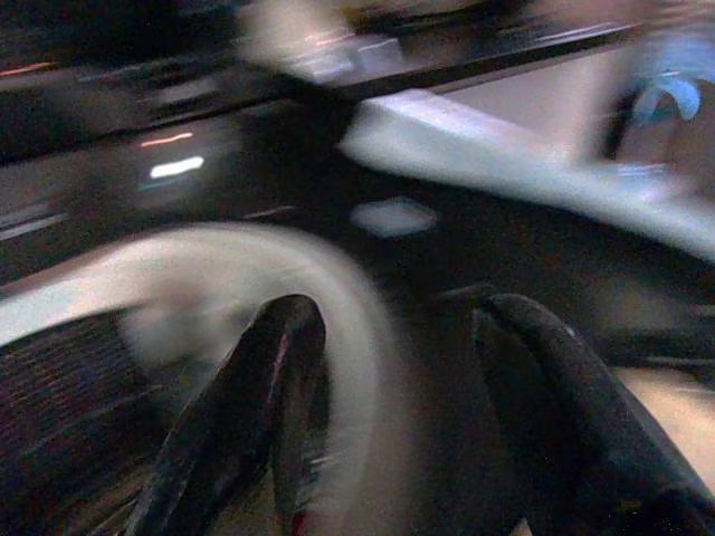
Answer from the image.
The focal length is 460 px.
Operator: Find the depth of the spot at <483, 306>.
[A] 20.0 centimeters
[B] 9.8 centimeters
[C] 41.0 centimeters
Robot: [B] 9.8 centimeters
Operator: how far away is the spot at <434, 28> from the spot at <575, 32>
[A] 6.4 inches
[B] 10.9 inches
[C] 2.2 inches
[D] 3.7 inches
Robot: [B] 10.9 inches
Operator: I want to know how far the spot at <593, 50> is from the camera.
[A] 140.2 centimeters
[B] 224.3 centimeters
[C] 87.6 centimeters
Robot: [C] 87.6 centimeters
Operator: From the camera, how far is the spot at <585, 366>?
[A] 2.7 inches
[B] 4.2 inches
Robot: [A] 2.7 inches
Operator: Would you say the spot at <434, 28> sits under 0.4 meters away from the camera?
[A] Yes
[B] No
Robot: [B] No
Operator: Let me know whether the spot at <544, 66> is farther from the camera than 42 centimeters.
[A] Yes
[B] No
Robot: [A] Yes
